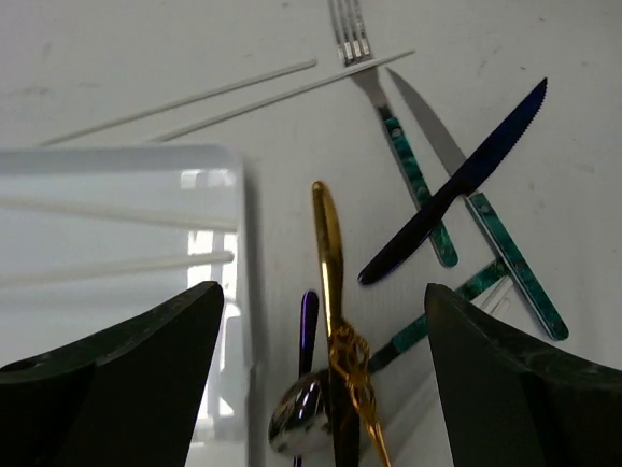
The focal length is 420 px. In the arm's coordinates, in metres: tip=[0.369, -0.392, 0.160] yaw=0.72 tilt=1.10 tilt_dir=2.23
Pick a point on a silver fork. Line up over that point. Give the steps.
Silver fork: at (345, 8)
Where the gripper would land: (304, 313)
Error right in the image ~ 0.027 m
Error up in the image ~ 0.236 m
Image right, in the arm's axes = (cos(yaw), sin(yaw)) = (cos(0.72), sin(0.72)) = (0.752, 0.659)
Image up, in the arm's axes = (-sin(yaw), cos(yaw)) = (-0.659, 0.752)
Move = error right * image right + error up * image up = 0.027 * (0.752, 0.659) + 0.236 * (-0.659, 0.752) = (-0.135, 0.195) m
Target = tip + move = (0.369, -0.392) + (-0.135, 0.195) = (0.234, -0.197) m
Length of the move = sqrt((-0.135)**2 + 0.195**2) = 0.237 m
Lined up before moving (within 0.02 m)? 0.237 >= 0.02, so no
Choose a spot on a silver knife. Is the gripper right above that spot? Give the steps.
Silver knife: at (443, 144)
Where the gripper would land: (304, 313)
Error right in the image ~ 0.103 m
Error up in the image ~ 0.127 m
Image right, in the arm's axes = (cos(yaw), sin(yaw)) = (cos(0.72), sin(0.72)) = (0.752, 0.659)
Image up, in the arm's axes = (-sin(yaw), cos(yaw)) = (-0.659, 0.752)
Move = error right * image right + error up * image up = 0.103 * (0.752, 0.659) + 0.127 * (-0.659, 0.752) = (-0.006, 0.163) m
Target = tip + move = (0.369, -0.392) + (-0.006, 0.163) = (0.363, -0.229) m
Length of the move = sqrt((-0.006)**2 + 0.163**2) = 0.163 m
Lined up (within 0.02 m)? 0.163 >= 0.02, so no
